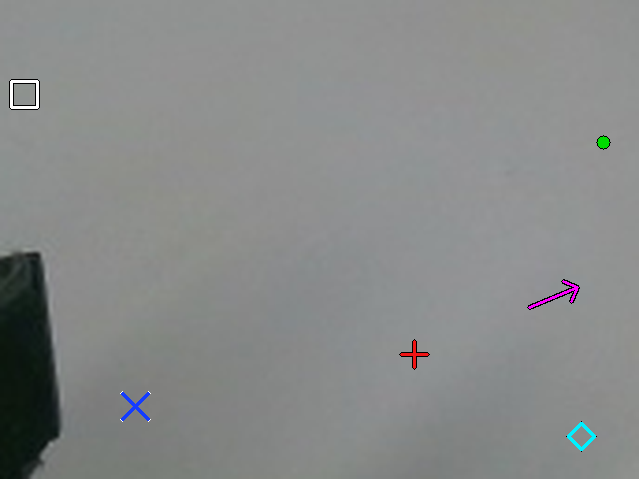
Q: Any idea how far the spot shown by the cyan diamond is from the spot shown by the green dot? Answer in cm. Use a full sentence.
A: A straight line from the spot shown by the cyan diamond to the spot shown by the green dot would be 11.9 centimeters long.
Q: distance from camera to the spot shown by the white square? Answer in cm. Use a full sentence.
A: Judging by eye, the spot shown by the white square is 29.4 centimeters from the camera.
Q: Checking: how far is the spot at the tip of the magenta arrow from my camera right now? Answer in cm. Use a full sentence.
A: From the viewpoint of this photo, the spot at the tip of the magenta arrow is 25.1 centimeters away.
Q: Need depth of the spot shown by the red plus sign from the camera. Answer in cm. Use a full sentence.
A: Judging by eye, the spot shown by the red plus sign is 23.5 centimeters from the camera.
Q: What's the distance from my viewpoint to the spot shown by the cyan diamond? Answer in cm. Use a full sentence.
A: From where the picture was taken, the spot shown by the cyan diamond is about 22.1 centimeters away.
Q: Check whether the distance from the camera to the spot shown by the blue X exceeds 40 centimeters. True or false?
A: False
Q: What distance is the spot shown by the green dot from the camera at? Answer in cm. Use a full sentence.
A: The distance between the camera and the spot shown by the green dot comes out to 29.1 centimeters.
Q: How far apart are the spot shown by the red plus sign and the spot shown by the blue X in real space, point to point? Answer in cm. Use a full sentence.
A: A straight line from the spot shown by the red plus sign to the spot shown by the blue X would be 7.9 centimeters long.
